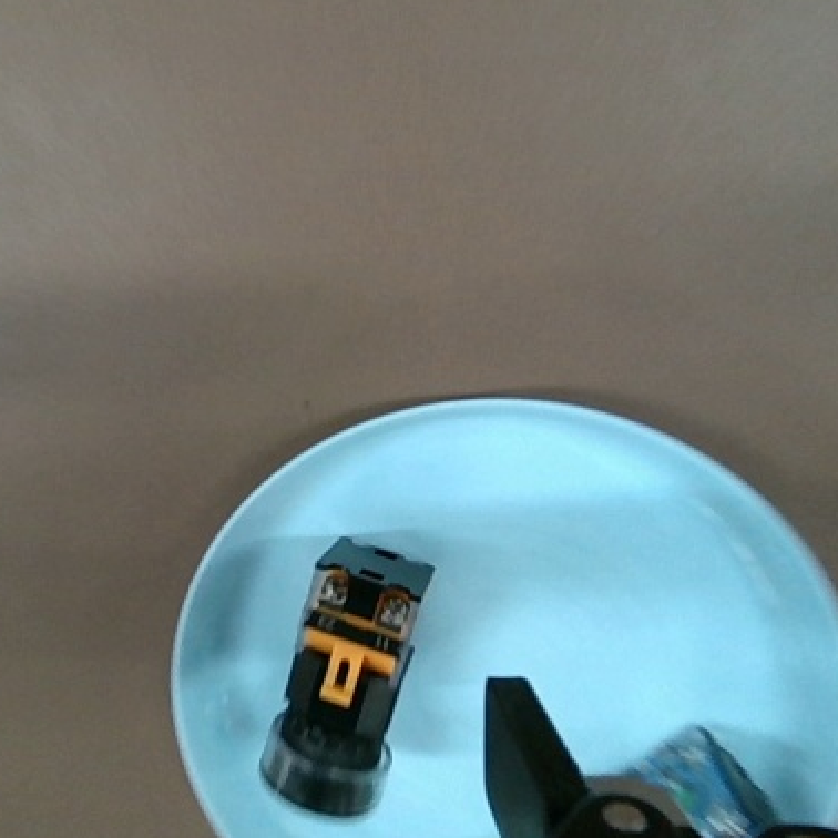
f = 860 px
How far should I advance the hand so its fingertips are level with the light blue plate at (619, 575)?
around 79 millimetres
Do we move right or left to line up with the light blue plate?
right
